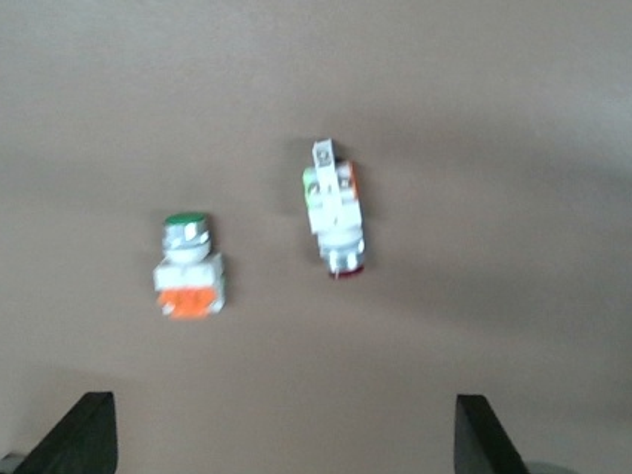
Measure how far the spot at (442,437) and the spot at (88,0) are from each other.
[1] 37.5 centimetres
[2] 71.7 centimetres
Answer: 1
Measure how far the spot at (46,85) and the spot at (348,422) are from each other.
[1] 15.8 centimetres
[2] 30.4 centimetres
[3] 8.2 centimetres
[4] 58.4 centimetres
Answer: 2
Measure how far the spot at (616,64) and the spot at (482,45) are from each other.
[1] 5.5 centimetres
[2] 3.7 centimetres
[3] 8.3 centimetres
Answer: 3
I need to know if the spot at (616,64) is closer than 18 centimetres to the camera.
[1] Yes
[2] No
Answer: 2
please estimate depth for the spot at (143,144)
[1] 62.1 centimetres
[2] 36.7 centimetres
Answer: 2
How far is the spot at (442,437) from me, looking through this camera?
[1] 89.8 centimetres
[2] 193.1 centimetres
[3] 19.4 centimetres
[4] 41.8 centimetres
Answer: 4
